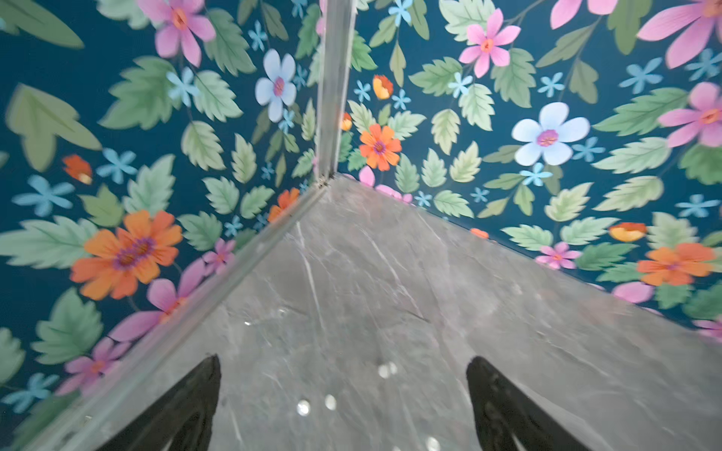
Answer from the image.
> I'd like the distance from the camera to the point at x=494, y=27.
Somewhere near 13.5 in.
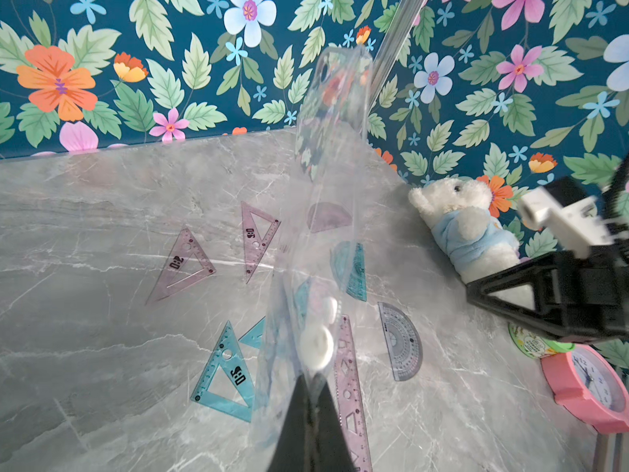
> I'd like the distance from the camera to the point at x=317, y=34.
Somewhere near 19.4 in.
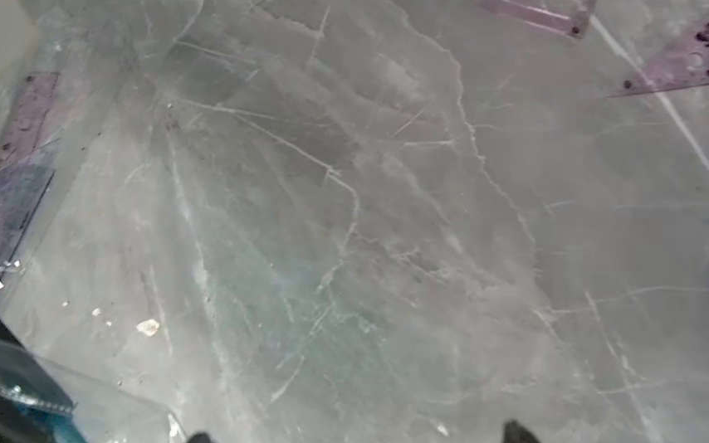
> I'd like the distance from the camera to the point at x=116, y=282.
Somewhere near 13.8 in.
